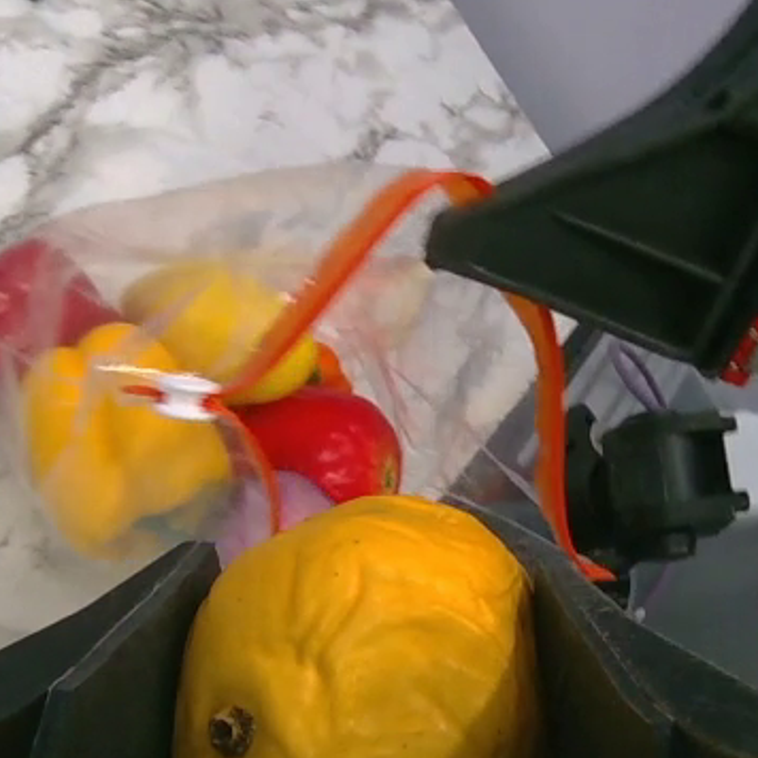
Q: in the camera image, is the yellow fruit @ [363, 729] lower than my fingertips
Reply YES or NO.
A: YES
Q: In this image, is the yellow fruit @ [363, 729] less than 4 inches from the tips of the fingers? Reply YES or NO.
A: YES
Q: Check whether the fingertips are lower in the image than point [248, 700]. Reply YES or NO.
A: NO
